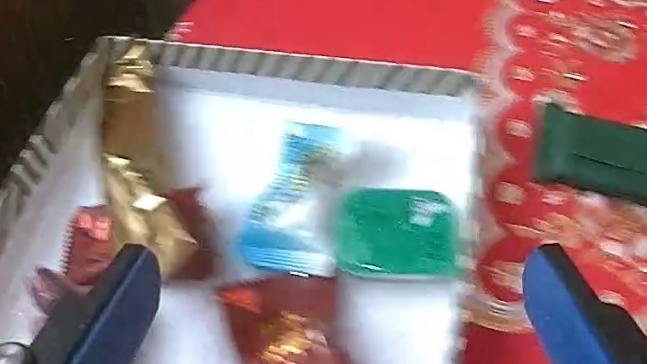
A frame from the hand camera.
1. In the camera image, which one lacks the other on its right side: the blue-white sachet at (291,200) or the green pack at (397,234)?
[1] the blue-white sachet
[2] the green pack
2
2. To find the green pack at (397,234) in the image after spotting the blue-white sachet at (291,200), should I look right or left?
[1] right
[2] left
1
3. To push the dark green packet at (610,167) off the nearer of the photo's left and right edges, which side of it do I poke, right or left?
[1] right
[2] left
2
